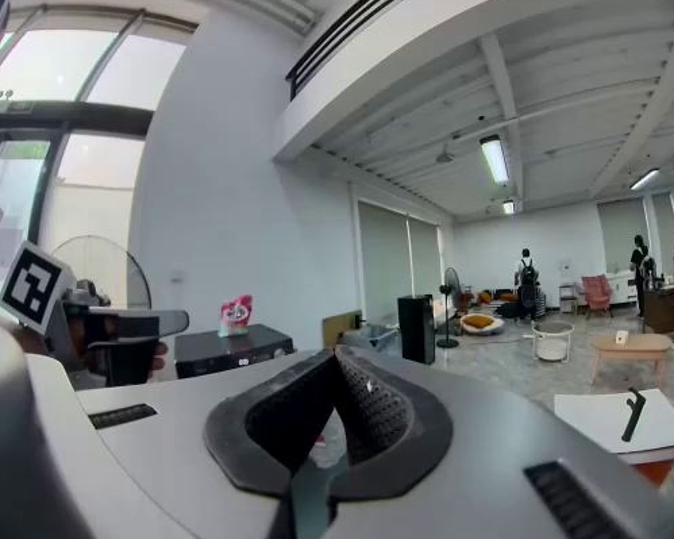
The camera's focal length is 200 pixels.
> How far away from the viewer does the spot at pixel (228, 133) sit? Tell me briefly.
It's roughly 5.1 ft from the lens.
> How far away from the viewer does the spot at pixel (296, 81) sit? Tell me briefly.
It's roughly 6.3 ft from the lens.
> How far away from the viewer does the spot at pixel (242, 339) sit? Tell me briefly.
It's roughly 3.5 ft from the lens.
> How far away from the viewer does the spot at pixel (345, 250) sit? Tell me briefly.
It's roughly 8.3 ft from the lens.
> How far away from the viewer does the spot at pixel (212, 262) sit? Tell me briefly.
It's roughly 4.9 ft from the lens.
